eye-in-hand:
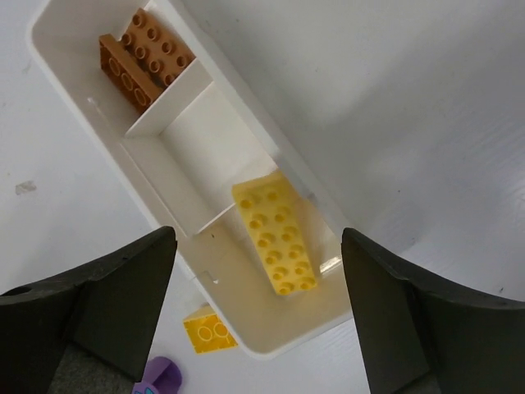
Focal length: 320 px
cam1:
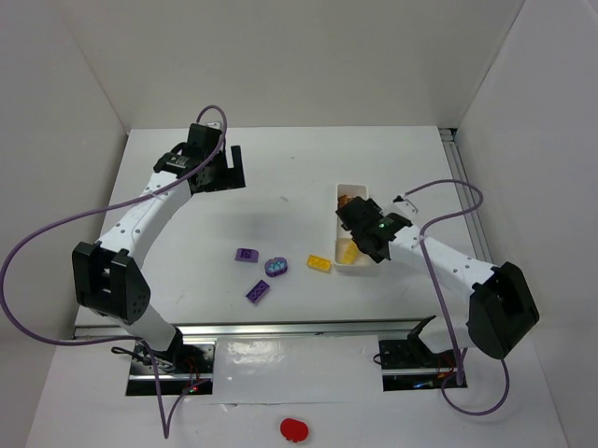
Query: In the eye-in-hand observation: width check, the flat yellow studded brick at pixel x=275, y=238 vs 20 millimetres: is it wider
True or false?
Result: True
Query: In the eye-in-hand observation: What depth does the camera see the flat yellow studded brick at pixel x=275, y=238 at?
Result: 208 millimetres
